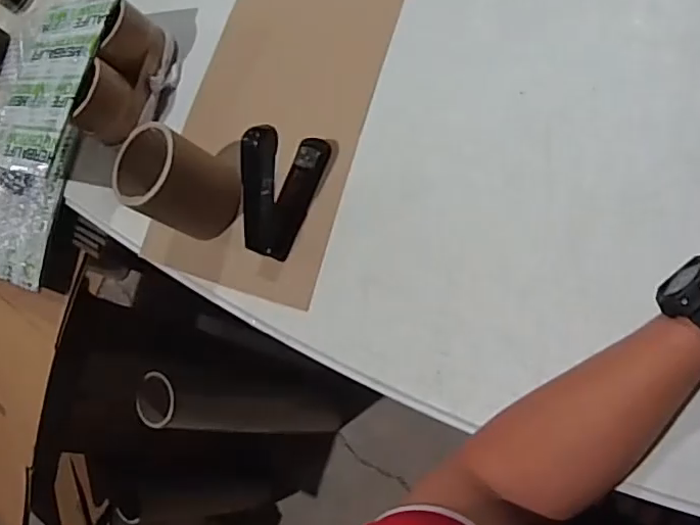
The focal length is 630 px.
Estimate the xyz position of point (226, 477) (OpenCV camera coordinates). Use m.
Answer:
(-0.290, 0.485, 1.337)

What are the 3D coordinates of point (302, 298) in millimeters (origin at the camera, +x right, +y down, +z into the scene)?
(-44, 34, 582)

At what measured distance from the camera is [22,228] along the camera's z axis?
86.7cm

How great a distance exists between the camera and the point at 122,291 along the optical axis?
1949mm

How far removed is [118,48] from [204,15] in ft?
0.453

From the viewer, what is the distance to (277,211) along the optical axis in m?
0.608

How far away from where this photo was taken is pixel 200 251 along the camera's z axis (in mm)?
666

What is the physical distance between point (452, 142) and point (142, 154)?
12.01 inches

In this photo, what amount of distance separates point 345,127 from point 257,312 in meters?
0.199

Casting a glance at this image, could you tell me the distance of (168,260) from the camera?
0.685 m

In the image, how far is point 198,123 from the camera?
707 mm

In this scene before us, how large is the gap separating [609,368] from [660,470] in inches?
4.20

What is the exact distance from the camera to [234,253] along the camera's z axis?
64.3 cm

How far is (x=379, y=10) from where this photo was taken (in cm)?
62.6

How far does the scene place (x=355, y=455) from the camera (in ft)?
4.486

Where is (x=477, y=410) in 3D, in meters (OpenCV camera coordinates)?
(0.095, 0.118, 0.478)
